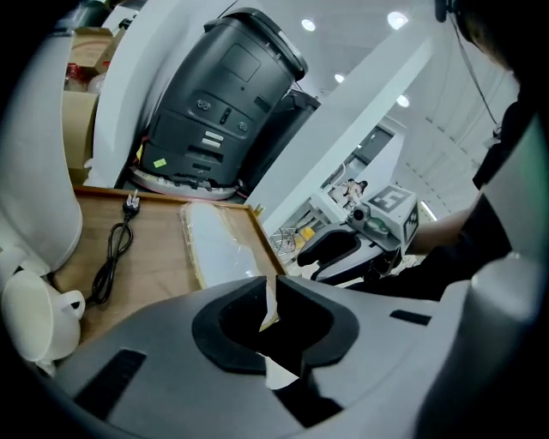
### Farther one, the slippers at pixel (x=216, y=237) or the spot at (x=342, y=156)?
spot at (x=342, y=156)

### Which lies at the greater depth: the spot at (x=207, y=176) or the spot at (x=372, y=172)?
spot at (x=372, y=172)

### What's the range from the camera to the spot at (x=291, y=96) (millimetres)? Just the number.
791

### Distance from camera to the spot at (x=352, y=195): does it exceed 7000 mm? (yes/no)
no

### Which is more close to camera, the spot at (x=177, y=285) or the spot at (x=347, y=129)?
spot at (x=177, y=285)

